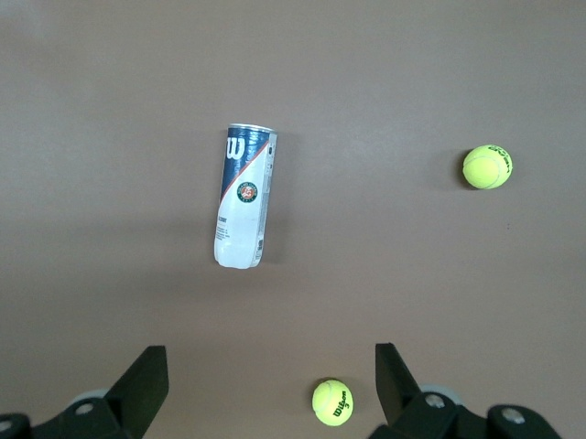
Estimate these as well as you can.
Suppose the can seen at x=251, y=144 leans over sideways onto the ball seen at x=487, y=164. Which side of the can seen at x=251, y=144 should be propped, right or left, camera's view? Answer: right
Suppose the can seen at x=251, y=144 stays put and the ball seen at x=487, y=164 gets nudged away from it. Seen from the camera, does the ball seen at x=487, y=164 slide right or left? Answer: right
